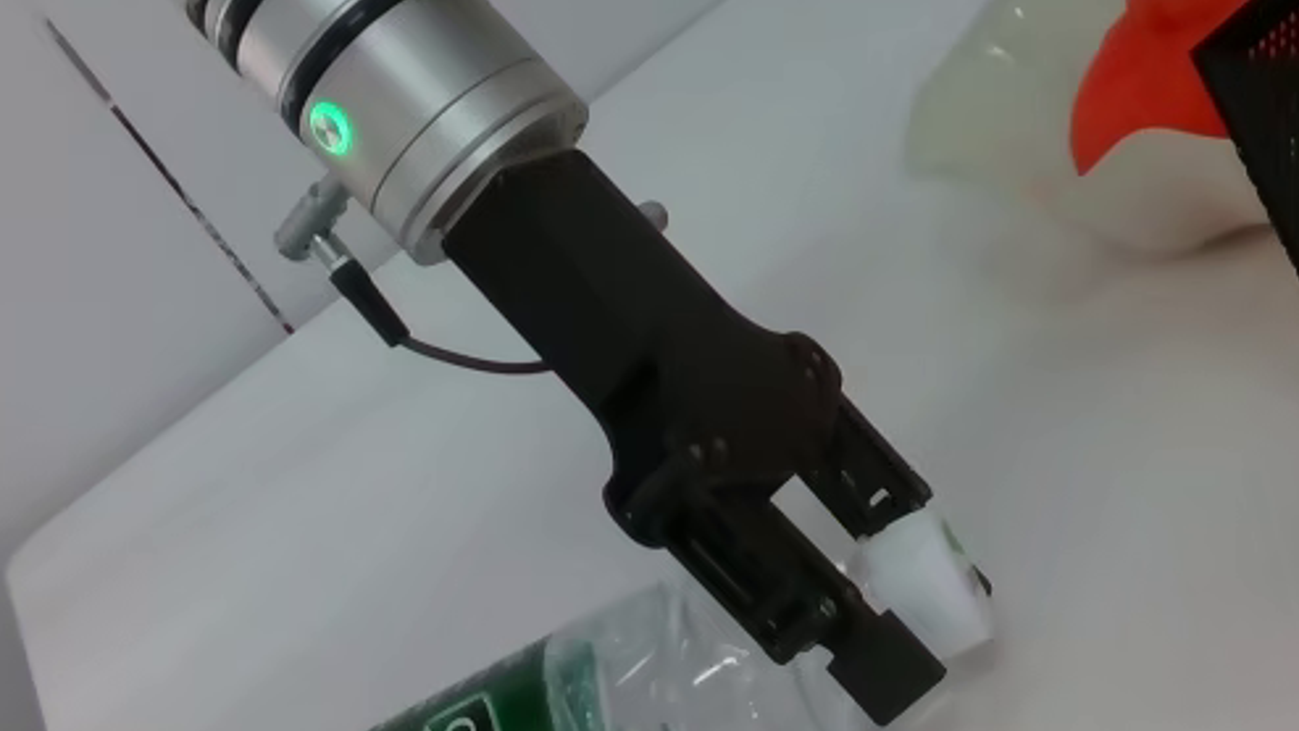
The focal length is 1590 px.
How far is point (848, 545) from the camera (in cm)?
44.2
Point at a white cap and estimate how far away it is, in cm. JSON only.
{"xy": [934, 585], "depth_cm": 35.0}
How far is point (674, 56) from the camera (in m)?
1.000
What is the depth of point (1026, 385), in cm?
47.3
